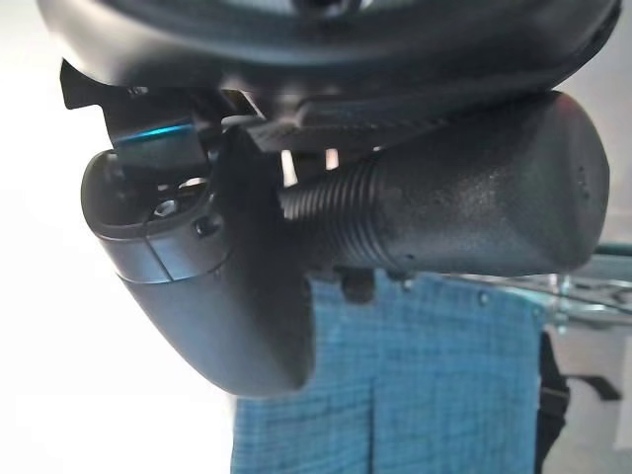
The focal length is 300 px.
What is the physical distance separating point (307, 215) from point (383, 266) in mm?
26

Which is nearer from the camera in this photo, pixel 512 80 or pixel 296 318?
pixel 512 80

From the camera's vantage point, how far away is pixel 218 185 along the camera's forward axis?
0.063m

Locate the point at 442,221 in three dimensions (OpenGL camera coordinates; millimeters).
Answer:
(27, 5, -62)

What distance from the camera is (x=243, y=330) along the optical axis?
0.074m

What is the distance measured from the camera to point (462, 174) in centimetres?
6.0

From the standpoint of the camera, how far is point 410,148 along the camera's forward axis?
0.072 metres

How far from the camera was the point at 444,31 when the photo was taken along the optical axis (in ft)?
0.154

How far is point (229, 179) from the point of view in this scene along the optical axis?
66 mm

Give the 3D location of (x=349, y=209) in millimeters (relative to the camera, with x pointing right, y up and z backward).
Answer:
(9, 10, -77)

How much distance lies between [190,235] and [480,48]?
0.202 ft

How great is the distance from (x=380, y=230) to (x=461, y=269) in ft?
0.065

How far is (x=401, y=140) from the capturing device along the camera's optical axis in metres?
0.075

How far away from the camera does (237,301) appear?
7.0 centimetres

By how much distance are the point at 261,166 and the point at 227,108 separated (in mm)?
15

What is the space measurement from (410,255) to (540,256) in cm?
2.4

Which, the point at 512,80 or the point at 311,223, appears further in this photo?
the point at 311,223

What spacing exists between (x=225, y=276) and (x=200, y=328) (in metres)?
0.016

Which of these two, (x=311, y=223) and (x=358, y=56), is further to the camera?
(x=311, y=223)

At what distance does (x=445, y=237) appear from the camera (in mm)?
63

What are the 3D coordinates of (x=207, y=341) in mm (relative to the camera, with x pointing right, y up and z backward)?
(-27, -23, -75)
